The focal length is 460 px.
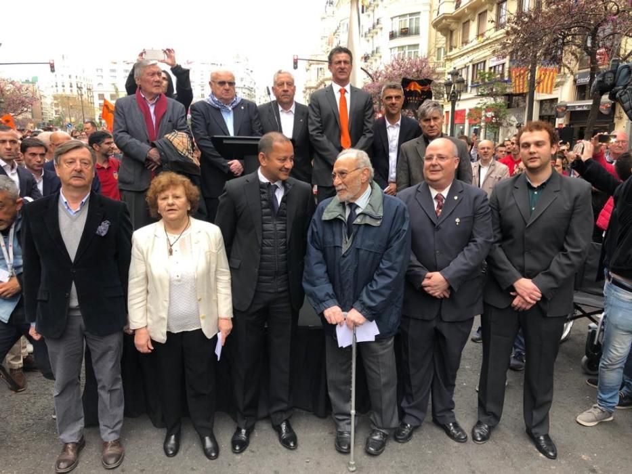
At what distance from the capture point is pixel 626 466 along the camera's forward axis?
3.15 metres

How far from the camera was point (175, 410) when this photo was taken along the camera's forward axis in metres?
3.35

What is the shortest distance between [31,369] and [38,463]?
1.71m

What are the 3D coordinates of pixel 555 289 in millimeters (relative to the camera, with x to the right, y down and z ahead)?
(1684, 369, 3209)

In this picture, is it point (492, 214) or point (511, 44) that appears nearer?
point (492, 214)

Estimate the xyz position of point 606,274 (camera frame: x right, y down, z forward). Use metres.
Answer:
(2.43, 0.31, 3.81)

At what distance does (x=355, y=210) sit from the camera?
125 inches

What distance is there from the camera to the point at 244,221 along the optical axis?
337 centimetres

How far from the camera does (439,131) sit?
448cm

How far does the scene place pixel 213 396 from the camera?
3.47 metres

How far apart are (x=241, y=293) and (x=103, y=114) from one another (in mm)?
7434

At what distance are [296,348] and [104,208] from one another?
5.86 feet

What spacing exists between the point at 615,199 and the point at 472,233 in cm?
133

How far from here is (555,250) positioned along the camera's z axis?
3.22m

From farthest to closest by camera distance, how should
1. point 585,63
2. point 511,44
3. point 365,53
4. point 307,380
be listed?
point 365,53 → point 585,63 → point 511,44 → point 307,380

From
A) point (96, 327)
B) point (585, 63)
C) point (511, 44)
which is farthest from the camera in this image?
point (585, 63)

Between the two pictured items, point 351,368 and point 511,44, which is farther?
point 511,44

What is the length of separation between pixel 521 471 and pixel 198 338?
7.84ft

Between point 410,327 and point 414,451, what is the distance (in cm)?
88

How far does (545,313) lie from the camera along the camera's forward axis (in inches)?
128

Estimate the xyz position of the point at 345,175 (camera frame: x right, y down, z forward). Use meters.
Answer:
(0.20, -0.42, 3.11)

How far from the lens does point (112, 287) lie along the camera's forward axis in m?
3.08
